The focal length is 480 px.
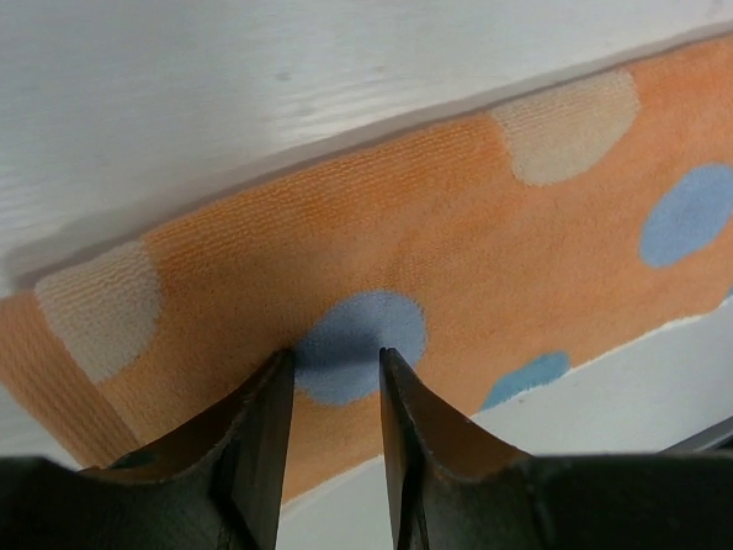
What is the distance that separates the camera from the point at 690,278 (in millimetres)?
209

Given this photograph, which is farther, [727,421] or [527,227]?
[727,421]

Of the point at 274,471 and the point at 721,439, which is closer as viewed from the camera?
the point at 274,471

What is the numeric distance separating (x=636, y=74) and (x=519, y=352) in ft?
0.338

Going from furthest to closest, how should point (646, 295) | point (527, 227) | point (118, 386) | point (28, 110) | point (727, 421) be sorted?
point (727, 421) → point (646, 295) → point (527, 227) → point (118, 386) → point (28, 110)

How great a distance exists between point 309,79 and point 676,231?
0.519 feet

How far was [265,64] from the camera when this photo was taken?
0.346 ft

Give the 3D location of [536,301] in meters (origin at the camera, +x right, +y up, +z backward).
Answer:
(0.062, -0.010, -0.177)

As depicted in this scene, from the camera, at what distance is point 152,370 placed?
12.9 cm

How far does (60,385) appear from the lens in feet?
0.398

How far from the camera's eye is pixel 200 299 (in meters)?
0.124

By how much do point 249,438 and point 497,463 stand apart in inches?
1.70

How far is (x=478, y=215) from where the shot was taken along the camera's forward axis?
0.478 feet

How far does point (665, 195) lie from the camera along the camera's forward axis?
0.572ft

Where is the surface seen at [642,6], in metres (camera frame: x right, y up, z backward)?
(0.078, 0.076, -0.135)

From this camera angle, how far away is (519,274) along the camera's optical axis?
166mm

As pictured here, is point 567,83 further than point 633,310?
No

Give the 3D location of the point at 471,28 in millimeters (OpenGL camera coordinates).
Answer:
(26, 61, -119)

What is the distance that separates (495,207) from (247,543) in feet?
0.365

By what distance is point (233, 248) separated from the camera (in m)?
0.121

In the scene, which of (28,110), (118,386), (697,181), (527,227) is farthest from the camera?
(697,181)

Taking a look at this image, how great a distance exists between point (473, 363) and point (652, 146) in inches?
3.79
